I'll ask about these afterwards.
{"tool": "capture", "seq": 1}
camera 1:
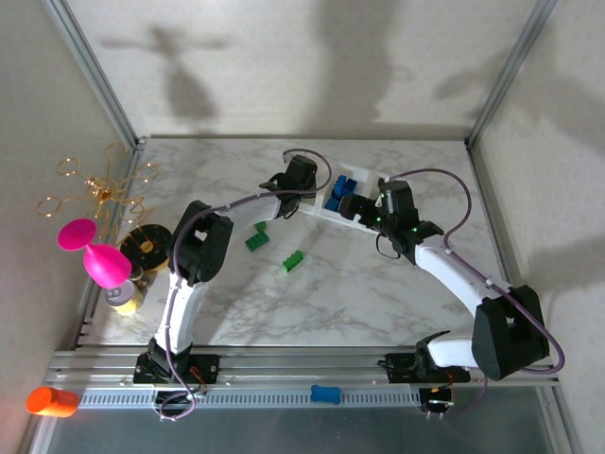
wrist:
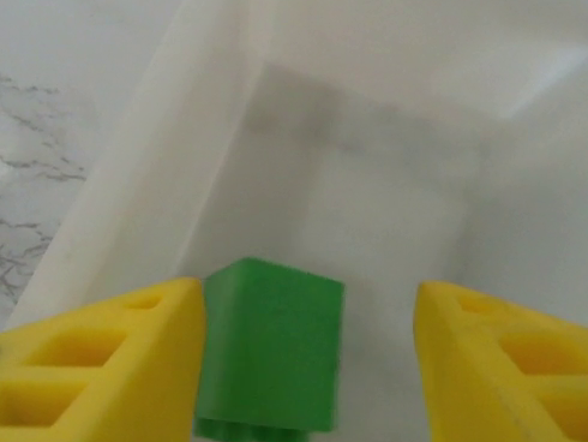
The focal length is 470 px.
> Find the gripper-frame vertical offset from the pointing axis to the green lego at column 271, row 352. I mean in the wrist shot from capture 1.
Down by 1.7 centimeters.
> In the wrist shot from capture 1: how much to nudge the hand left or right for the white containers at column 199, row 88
Left by 2.6 centimeters.
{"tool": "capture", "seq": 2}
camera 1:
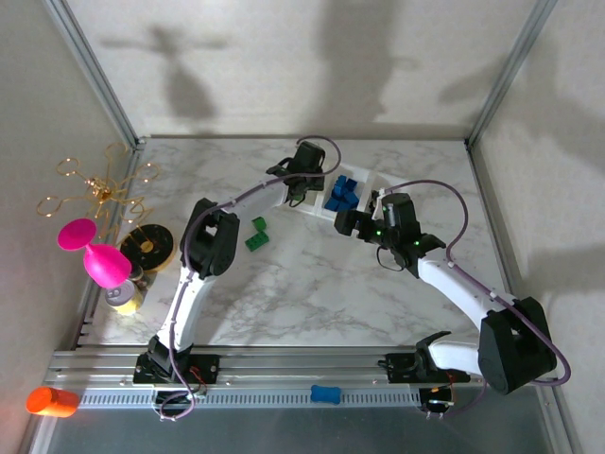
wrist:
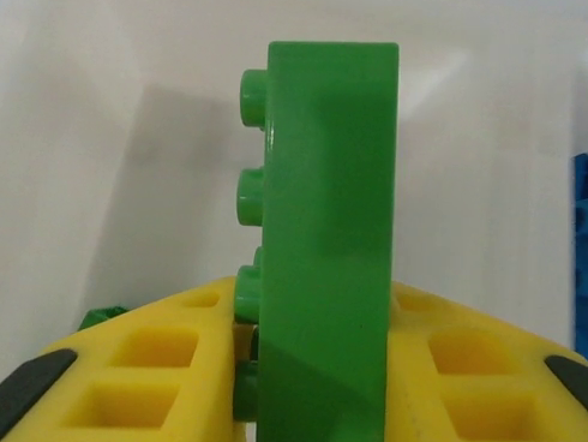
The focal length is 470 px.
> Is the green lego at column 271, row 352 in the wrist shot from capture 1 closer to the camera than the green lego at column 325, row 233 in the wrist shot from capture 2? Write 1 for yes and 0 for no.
0
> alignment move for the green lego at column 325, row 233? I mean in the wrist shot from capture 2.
Right by 0.2 centimeters, then up by 3.0 centimeters.
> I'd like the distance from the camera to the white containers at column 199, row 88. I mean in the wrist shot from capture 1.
About 10.8 centimeters.
